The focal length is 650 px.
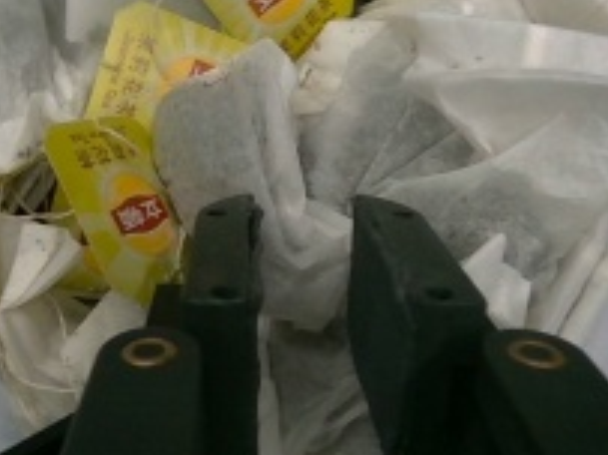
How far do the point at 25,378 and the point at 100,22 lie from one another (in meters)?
0.067

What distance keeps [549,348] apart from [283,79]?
5.5 centimetres

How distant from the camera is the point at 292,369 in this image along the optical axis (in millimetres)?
94

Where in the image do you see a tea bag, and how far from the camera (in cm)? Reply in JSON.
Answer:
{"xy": [250, 148], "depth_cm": 9.6}

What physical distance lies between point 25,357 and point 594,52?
10.5 cm

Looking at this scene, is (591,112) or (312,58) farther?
(312,58)

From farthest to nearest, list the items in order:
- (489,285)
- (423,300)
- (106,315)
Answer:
(106,315) → (489,285) → (423,300)

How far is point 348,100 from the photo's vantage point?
5.01 inches

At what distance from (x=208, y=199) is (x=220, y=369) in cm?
3.3

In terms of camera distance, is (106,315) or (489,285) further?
(106,315)

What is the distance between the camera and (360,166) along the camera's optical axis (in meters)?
0.125

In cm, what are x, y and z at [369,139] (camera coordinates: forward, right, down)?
(12.6, 1.2, -1.7)

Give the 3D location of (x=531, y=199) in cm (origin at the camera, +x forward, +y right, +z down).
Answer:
(11.0, 3.7, -0.5)

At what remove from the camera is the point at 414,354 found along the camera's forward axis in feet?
0.242

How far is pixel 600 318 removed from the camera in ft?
0.553

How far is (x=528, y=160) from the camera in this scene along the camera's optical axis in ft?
0.353

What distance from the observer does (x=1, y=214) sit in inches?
4.67

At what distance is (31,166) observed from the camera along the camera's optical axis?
12.1cm
